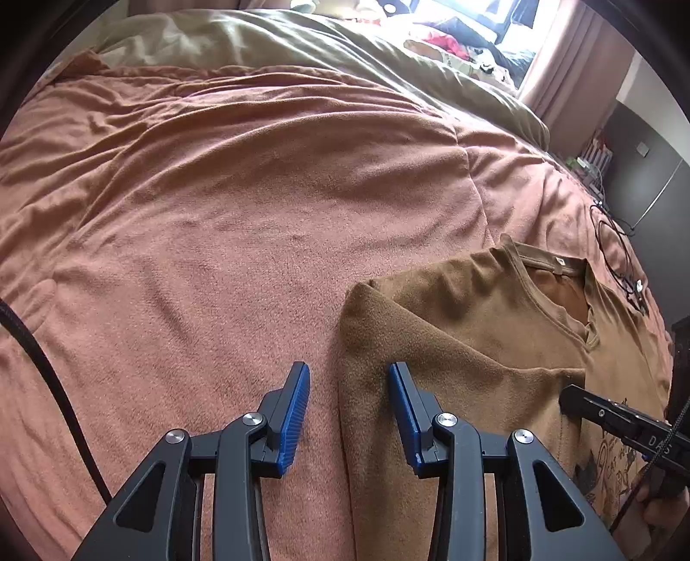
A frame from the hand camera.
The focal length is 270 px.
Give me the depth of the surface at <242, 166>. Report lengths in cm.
18.6
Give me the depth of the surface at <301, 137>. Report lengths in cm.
20.3
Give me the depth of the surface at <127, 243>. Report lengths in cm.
13.7
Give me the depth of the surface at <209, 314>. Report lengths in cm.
13.0
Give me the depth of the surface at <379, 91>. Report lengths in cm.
31.1
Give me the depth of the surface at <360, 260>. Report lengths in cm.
17.7
